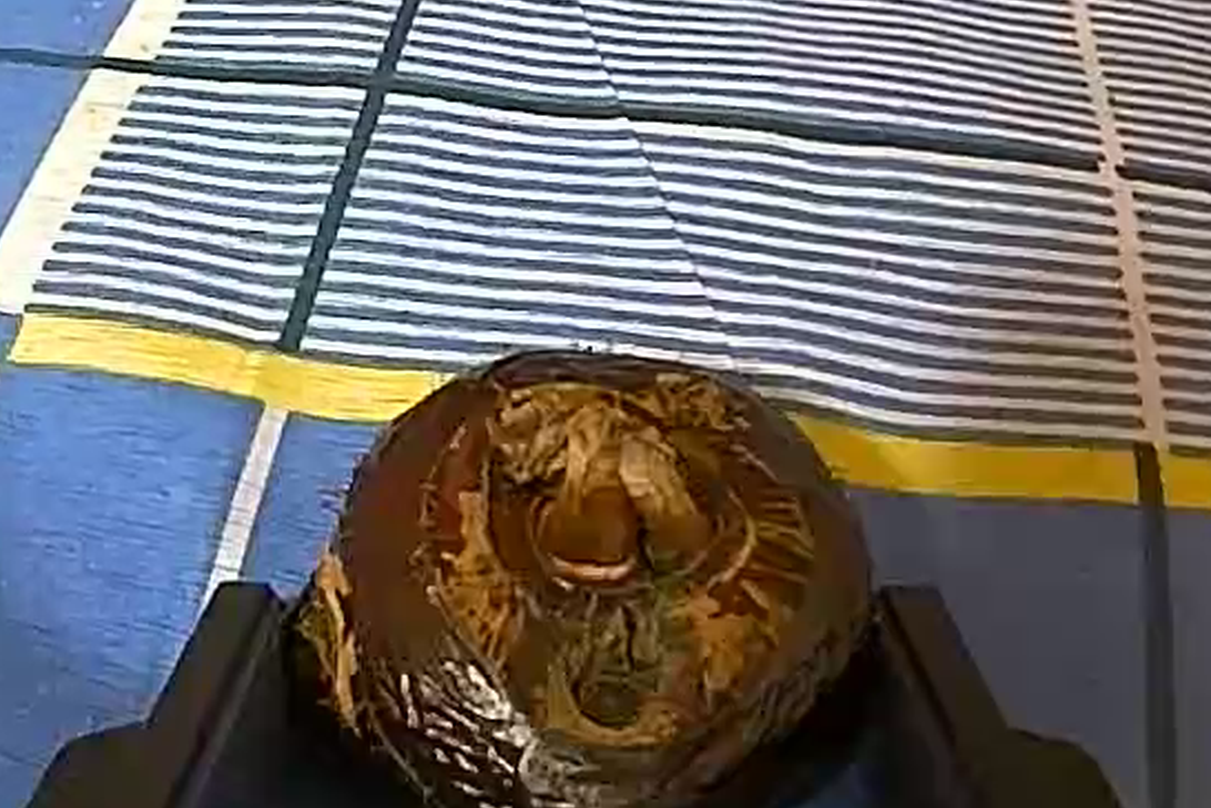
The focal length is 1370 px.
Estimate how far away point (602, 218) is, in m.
0.160
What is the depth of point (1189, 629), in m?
0.122
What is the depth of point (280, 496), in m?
0.134
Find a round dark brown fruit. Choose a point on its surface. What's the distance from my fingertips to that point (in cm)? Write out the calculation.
Where the fingertips would meet: at (586, 632), depth ≈ 12.9 cm
Round dark brown fruit: at (595, 582), depth ≈ 10.2 cm
Ahead = object depth − fingertip depth = 10.2 − 12.9 = -2.7 cm
Right of the fingertips ≈ 0.0 cm
Down from the fingertips ≈ -1.2 cm
Distance = √(ahead² + right² + down²) = √((-2.7)² + 0.0² + (-1.2)²) = 3.0 cm
